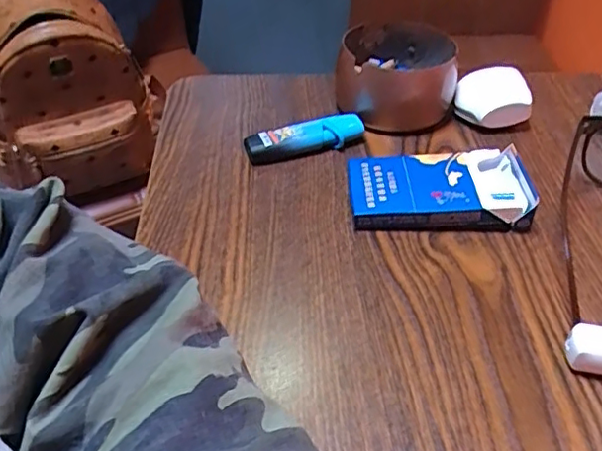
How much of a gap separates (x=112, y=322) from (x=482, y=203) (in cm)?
22.1

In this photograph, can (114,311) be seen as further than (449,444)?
No

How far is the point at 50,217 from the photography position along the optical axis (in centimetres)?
25.7

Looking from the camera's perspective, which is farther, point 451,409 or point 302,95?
point 302,95

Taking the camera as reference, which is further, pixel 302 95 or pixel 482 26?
pixel 482 26

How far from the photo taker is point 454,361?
285 mm

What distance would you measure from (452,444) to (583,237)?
166 mm

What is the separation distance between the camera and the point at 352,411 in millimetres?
265

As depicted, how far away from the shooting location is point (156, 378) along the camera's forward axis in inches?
7.94

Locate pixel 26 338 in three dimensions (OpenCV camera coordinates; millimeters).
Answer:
(-98, 41, 212)

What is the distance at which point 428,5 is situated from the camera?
4.096 ft

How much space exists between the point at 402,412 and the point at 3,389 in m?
0.164

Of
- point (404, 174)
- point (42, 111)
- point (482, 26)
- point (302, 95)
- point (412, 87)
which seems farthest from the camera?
point (482, 26)

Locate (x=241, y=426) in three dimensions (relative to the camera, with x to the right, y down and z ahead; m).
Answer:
(-0.021, 0.069, 0.203)

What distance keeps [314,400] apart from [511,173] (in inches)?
7.92

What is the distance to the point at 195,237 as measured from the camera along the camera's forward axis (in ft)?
1.127

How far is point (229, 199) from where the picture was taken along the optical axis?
1.221ft

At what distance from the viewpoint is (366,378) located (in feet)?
0.907

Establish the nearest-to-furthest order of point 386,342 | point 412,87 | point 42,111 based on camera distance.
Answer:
point 386,342 < point 412,87 < point 42,111

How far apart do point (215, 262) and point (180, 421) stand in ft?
0.487

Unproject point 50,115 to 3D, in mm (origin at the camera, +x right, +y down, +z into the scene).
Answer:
(-316, -139, 745)

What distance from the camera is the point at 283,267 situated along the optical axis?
1.079 feet

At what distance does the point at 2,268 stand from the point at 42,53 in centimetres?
51.7
